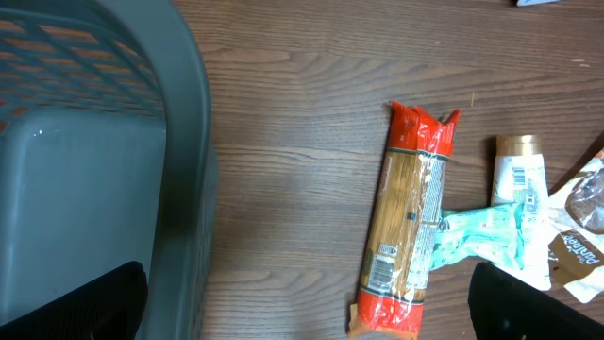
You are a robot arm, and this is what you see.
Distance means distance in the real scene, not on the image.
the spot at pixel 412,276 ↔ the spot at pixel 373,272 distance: 4.8 cm
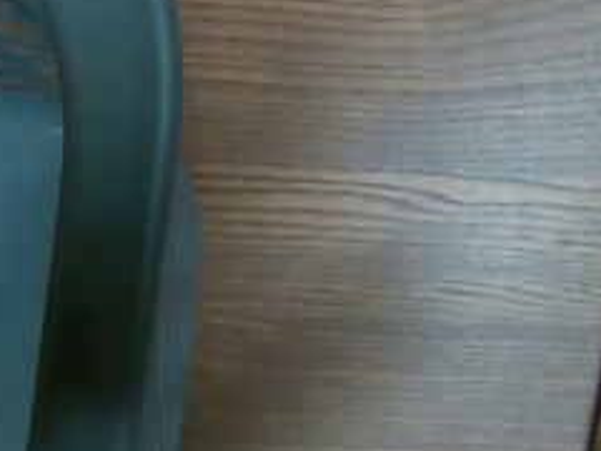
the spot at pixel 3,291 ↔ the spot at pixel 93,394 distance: 27.1 cm
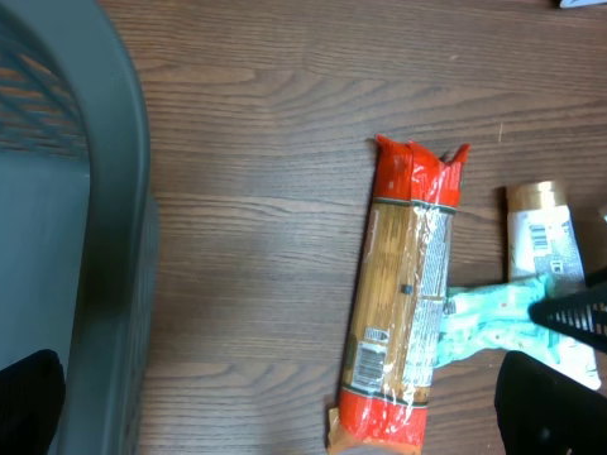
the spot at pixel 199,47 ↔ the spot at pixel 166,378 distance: 31.9 cm
